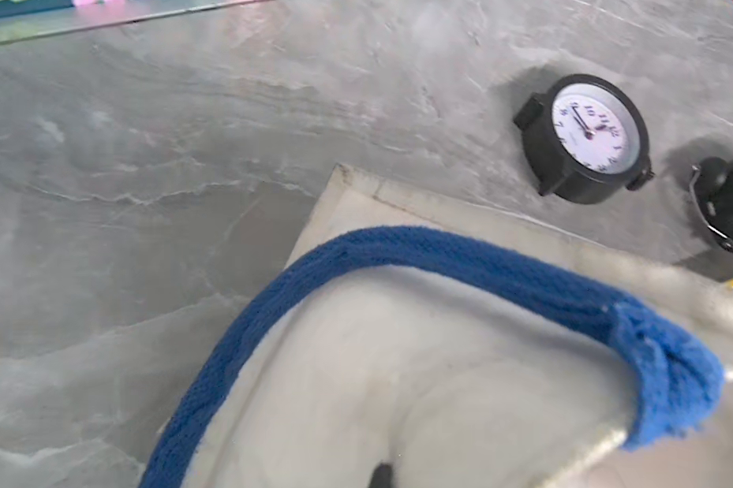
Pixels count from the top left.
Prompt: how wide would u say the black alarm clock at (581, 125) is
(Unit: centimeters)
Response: roughly 11.4 cm

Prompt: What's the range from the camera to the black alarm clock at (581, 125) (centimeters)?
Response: roughly 46.1 cm

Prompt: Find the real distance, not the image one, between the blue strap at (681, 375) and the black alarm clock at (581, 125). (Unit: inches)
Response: roughly 15.3 in

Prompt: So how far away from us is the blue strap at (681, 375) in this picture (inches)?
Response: roughly 3.7 in

